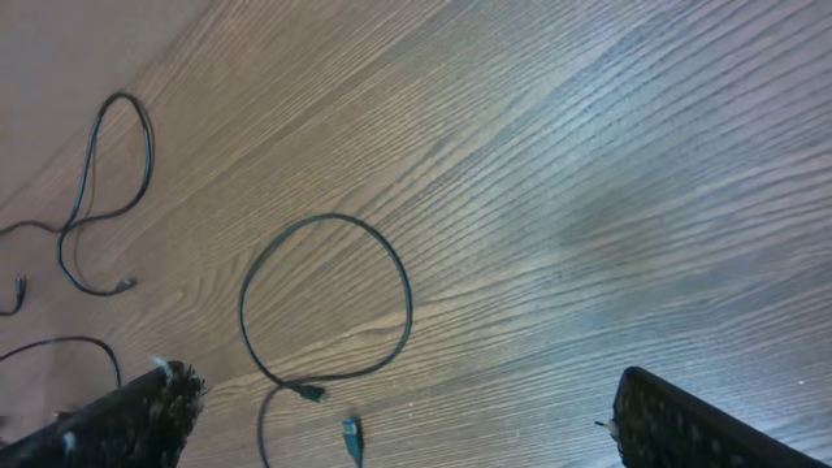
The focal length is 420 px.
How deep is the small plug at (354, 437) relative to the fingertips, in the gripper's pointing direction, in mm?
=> around 216 millimeters
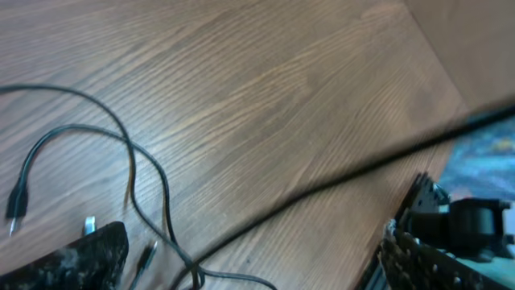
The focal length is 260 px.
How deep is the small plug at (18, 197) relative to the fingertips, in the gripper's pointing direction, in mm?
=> around 129 millimeters
